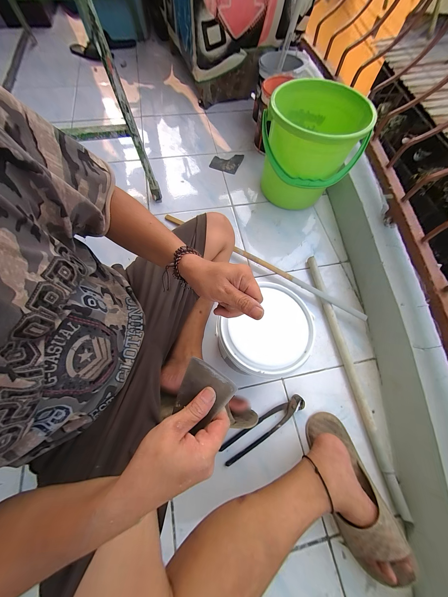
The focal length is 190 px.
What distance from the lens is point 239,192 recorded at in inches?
30.78

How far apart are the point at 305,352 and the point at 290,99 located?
2.565 ft

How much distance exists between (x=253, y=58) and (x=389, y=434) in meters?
1.474

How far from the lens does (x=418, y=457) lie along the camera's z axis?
1.313 ft

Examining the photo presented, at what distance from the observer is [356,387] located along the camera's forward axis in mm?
469

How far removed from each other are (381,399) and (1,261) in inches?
28.76

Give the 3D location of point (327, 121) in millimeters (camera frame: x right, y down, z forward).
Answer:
(353, -602, 645)

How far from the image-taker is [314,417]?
45.2 centimetres

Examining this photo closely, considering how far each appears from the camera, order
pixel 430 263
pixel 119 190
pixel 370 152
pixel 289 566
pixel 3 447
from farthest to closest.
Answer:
pixel 370 152 → pixel 430 263 → pixel 289 566 → pixel 119 190 → pixel 3 447

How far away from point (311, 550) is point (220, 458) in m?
0.233

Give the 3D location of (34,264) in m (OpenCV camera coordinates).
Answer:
(-0.184, -0.033, 0.183)

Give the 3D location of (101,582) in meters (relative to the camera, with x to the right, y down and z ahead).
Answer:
(-0.148, 0.343, 0.229)

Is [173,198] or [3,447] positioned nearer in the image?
[3,447]

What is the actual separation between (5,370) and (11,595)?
0.712 feet

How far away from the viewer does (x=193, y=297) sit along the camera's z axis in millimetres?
439

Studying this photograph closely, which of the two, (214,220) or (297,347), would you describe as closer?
(297,347)

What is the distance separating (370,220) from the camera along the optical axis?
577mm

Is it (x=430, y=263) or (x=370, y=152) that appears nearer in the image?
(x=430, y=263)

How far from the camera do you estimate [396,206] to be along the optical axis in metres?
0.520

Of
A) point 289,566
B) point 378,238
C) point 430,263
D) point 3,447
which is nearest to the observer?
point 3,447

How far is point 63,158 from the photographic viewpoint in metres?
0.219

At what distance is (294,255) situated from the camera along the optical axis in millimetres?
631

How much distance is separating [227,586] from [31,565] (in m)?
0.233
